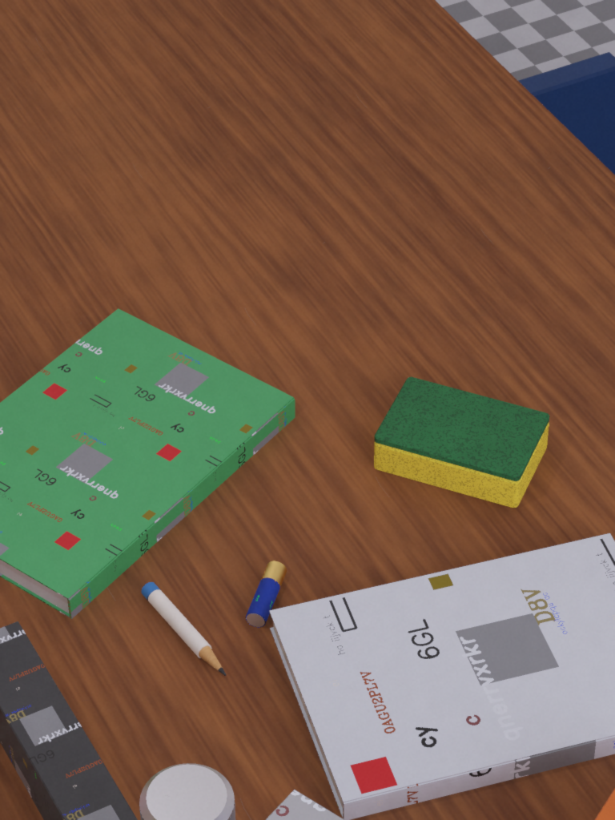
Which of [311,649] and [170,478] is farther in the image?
[170,478]

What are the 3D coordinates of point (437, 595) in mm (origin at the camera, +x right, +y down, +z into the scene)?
(87, 125, 1544)

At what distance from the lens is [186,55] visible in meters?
2.050

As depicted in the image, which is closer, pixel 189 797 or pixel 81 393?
pixel 189 797

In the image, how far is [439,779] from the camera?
4.696ft

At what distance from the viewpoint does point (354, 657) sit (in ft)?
4.936

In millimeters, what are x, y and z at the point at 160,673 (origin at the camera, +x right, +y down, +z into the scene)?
(-97, 175, 1519)

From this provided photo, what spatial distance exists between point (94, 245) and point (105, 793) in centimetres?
59.3

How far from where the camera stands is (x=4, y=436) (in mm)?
1660

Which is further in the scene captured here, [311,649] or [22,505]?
[22,505]

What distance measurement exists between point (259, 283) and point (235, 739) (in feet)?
1.506

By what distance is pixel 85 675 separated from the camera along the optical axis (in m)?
1.519

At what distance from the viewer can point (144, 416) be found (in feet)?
5.494

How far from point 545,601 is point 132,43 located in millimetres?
766

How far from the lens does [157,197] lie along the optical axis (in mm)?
1899

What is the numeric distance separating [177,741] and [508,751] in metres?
0.212

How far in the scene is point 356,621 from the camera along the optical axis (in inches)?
60.12

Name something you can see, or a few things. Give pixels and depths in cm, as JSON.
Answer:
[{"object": "sponge", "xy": [461, 441], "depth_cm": 163.2}, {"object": "marker", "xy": [180, 625], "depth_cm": 153.7}]
